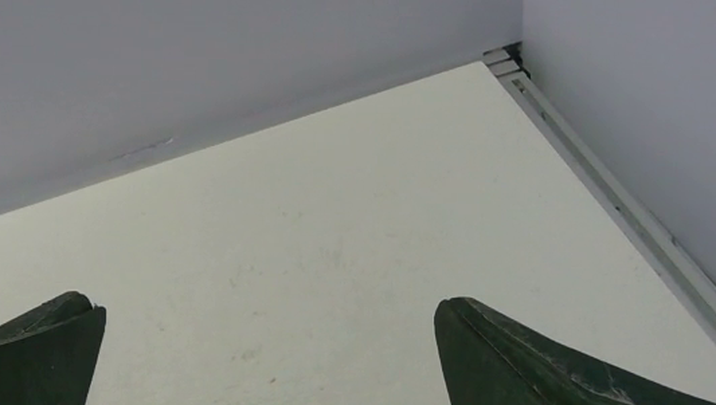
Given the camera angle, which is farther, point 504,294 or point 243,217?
point 243,217

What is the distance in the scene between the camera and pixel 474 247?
1.744 ft

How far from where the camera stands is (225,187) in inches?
26.18

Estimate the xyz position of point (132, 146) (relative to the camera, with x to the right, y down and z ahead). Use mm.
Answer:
(-302, -75, 753)

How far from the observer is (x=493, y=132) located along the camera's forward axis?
2.109 feet

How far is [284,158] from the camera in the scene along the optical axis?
2.242 ft

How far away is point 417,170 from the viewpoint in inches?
24.47

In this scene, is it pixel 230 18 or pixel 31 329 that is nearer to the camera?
pixel 31 329

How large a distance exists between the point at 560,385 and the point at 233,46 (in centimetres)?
67.3

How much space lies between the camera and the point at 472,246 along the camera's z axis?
0.53 m

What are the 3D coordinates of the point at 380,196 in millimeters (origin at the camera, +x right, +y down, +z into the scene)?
(21, -6, 604)

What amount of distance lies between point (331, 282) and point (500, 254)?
14.9cm

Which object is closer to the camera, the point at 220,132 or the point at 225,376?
the point at 225,376

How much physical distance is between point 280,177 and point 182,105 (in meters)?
0.18

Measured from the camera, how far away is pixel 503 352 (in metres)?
0.11

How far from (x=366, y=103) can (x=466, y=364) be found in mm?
620

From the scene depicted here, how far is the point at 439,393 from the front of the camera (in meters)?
0.43

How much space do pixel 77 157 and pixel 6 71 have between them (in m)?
0.14

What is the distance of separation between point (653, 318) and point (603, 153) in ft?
0.70

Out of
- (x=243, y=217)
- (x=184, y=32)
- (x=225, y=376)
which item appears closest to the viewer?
(x=225, y=376)

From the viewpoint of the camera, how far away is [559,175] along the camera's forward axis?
1.895ft

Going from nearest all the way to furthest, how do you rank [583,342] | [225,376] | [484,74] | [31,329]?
[31,329]
[583,342]
[225,376]
[484,74]

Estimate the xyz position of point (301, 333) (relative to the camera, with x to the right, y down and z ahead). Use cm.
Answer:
(-4.9, 11.3, 49.6)
